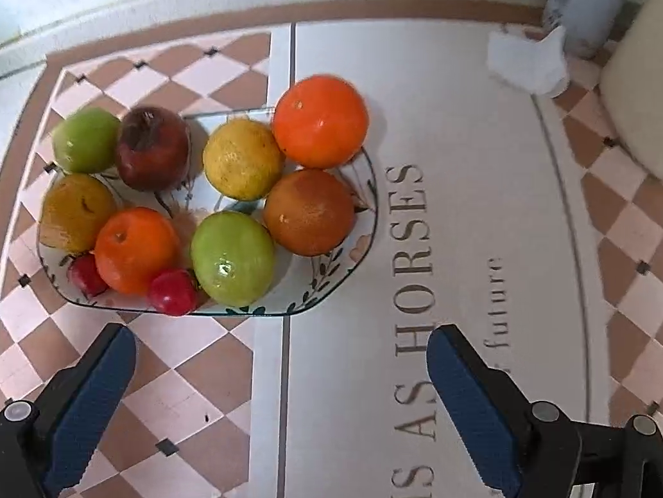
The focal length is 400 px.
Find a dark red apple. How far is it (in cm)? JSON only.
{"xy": [152, 152], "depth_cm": 26.4}
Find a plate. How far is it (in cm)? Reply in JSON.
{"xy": [301, 283], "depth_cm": 26.1}
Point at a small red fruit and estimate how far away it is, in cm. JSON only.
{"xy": [173, 294], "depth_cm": 23.8}
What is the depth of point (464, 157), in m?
0.290
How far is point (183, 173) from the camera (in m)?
0.291
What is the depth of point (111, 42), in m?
0.419
